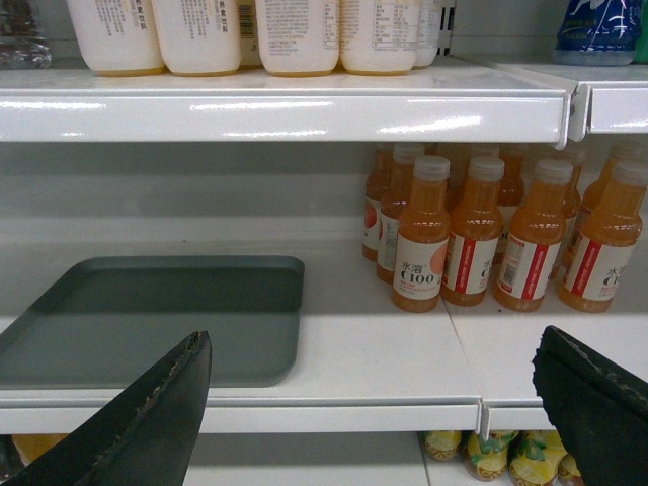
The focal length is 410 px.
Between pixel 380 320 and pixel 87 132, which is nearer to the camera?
pixel 87 132

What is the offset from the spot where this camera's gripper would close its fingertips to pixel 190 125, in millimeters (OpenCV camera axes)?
(-98, -102, 155)

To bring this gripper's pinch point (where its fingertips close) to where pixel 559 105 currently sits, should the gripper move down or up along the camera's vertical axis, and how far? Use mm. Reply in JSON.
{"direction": "up", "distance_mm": 115}

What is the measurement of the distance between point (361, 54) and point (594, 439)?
0.978 ft

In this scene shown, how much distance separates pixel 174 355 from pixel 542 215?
479mm

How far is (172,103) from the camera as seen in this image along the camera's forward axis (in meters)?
0.250

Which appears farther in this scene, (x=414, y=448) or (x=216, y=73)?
(x=414, y=448)

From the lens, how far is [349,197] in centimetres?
64.1

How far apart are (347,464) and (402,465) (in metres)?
0.086

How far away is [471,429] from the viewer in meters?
0.400

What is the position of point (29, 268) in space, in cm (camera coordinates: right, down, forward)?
(-45.7, 2.9, 60.7)

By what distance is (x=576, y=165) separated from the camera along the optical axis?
1.592ft

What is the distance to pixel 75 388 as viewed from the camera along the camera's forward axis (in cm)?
41.1

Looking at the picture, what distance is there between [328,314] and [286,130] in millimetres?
300

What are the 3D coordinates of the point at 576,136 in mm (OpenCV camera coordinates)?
(156, -73, 257)

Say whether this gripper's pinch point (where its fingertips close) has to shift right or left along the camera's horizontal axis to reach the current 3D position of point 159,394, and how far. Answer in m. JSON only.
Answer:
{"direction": "left", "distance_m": 0.041}

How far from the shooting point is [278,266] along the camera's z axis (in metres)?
0.601

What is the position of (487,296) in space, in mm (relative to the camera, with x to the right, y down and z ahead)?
(209, 62, 543)

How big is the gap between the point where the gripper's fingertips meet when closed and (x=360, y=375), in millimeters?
343

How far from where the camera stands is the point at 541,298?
51.6cm

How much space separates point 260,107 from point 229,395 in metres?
0.282

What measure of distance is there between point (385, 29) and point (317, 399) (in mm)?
331

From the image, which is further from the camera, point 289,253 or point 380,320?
point 289,253

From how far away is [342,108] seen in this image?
0.255 meters

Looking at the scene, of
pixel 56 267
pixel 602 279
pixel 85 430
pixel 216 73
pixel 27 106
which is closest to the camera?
pixel 85 430

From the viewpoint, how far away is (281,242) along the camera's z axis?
2.190 ft

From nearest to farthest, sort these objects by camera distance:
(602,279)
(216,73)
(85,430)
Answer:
(85,430) < (216,73) < (602,279)
